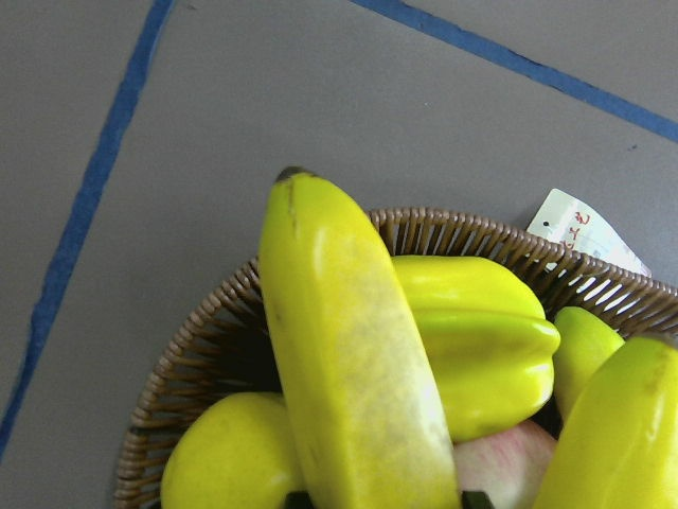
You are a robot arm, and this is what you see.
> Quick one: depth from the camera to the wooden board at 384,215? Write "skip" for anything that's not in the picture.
skip
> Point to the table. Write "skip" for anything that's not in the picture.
319,86
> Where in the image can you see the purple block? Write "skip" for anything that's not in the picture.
skip
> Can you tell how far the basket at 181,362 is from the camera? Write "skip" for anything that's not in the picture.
18.1 centimetres.
